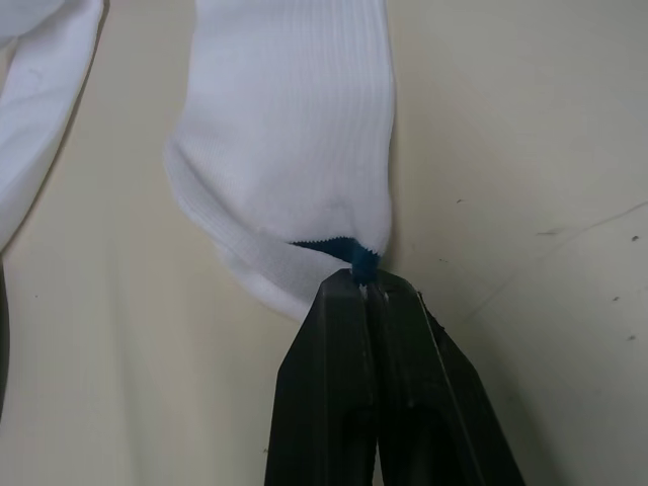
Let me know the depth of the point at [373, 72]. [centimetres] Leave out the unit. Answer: 11.3
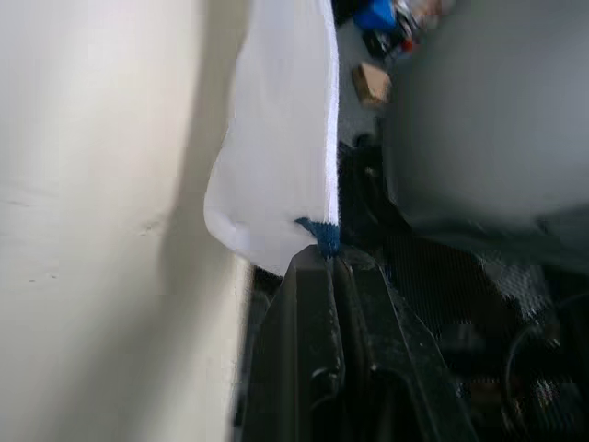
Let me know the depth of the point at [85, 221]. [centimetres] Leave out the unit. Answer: 12.2
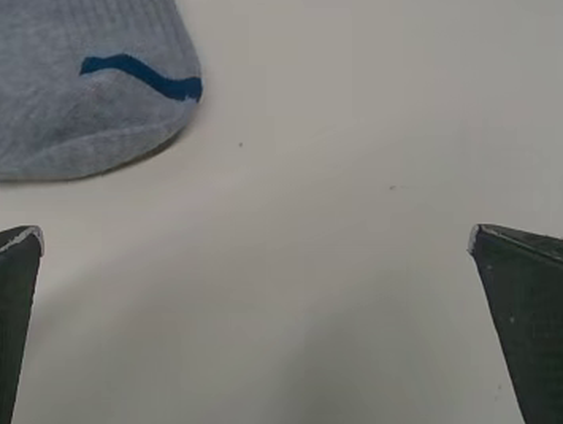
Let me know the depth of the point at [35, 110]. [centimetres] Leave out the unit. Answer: 15.7
